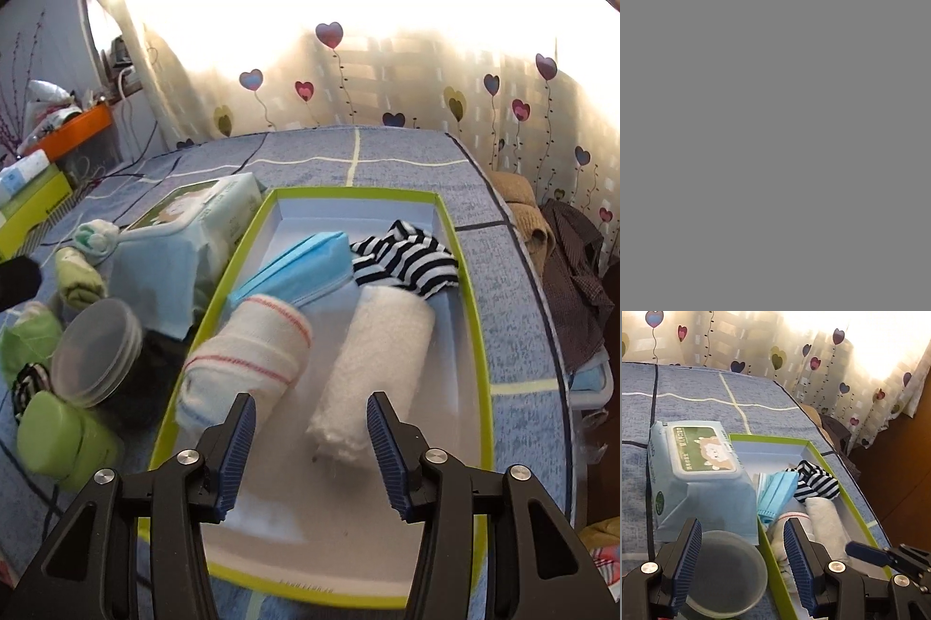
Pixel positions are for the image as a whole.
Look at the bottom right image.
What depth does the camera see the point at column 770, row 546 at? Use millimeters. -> 212
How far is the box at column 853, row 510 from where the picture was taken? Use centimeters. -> 31.1
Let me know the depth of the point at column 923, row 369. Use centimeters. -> 75.7
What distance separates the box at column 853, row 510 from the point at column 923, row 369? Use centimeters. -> 83.6
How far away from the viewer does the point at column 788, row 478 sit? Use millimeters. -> 277
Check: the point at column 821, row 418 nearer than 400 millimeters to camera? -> No.
